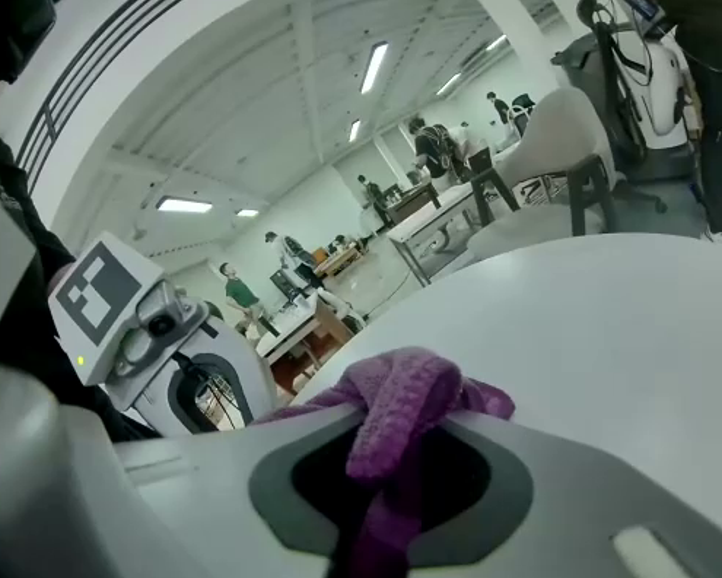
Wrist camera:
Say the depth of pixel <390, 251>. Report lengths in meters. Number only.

4.511

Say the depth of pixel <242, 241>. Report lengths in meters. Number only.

5.514

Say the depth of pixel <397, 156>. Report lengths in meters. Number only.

5.146

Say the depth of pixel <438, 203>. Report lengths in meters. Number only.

1.372

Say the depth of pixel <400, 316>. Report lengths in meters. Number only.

0.264

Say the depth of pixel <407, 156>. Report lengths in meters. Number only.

5.136

